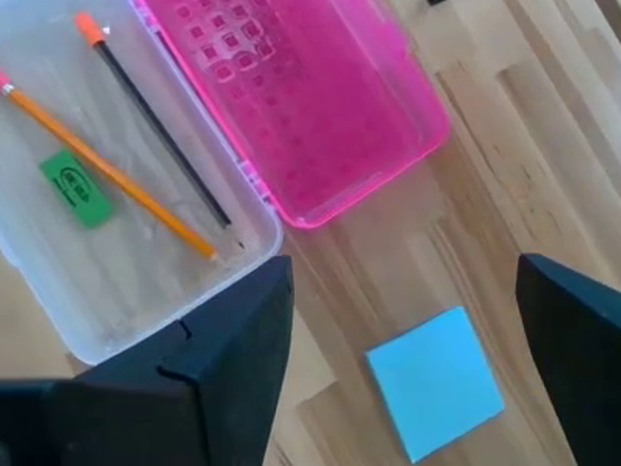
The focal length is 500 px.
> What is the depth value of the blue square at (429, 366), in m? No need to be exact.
0.34 m
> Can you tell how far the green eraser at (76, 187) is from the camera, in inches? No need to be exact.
12 in
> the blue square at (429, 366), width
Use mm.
78 mm
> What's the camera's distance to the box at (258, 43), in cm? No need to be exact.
36 cm
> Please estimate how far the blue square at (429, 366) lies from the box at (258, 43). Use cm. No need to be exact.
26 cm
